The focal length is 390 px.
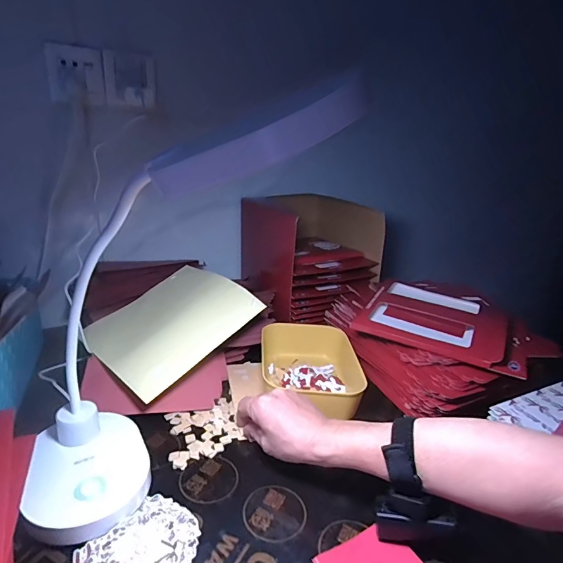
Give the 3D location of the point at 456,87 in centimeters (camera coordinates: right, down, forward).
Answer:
(19.2, -21.3, 42.8)

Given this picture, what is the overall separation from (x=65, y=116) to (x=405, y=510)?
29.15 inches

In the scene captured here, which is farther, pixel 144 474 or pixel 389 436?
pixel 144 474

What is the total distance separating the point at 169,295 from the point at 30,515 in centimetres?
35.8

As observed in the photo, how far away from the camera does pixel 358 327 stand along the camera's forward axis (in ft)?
1.967

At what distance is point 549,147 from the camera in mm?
324

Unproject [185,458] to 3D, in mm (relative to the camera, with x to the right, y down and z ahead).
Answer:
(-109, 203, 445)

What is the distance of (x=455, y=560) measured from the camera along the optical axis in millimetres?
352

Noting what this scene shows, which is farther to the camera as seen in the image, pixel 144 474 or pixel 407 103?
pixel 407 103

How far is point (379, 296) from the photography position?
2.163 feet

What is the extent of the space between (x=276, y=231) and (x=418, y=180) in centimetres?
31.3

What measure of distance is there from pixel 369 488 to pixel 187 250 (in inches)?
26.52

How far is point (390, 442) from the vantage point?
0.354 m

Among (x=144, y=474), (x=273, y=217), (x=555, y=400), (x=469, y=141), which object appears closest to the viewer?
(x=144, y=474)

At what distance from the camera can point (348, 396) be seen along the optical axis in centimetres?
49.5

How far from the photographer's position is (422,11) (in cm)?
46.6

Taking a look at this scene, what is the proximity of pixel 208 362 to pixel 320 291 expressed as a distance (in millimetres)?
261

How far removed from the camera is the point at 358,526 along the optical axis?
1.244ft

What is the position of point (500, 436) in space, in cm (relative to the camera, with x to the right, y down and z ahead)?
(17.6, 12.5, 31.4)

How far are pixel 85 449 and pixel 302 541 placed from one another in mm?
245

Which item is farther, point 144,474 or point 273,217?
point 273,217

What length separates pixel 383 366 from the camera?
599mm

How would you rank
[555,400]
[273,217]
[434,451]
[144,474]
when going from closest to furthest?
[434,451] < [144,474] < [555,400] < [273,217]
